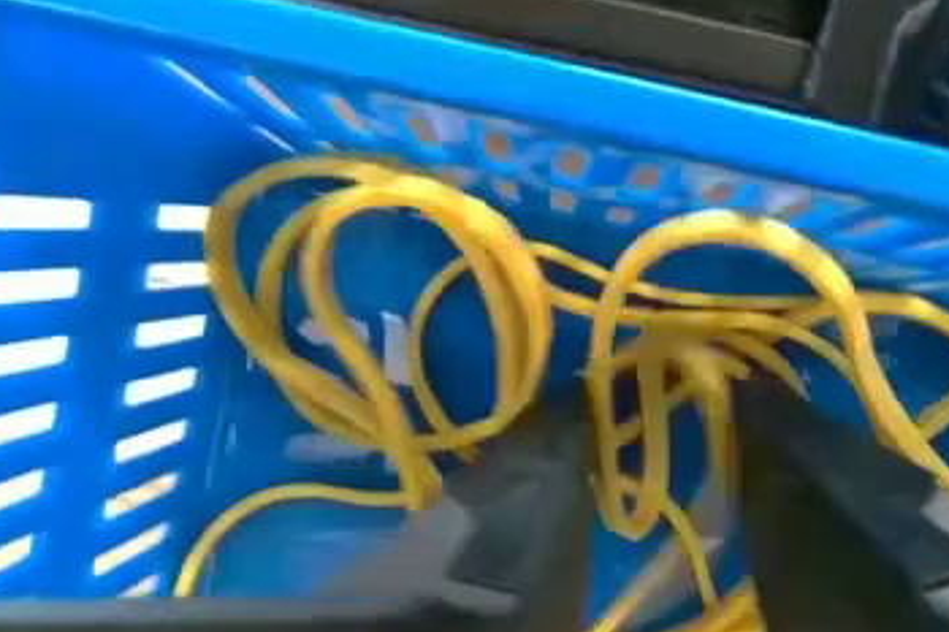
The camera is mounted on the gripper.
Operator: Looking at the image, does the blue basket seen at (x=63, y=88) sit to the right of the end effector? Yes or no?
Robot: no
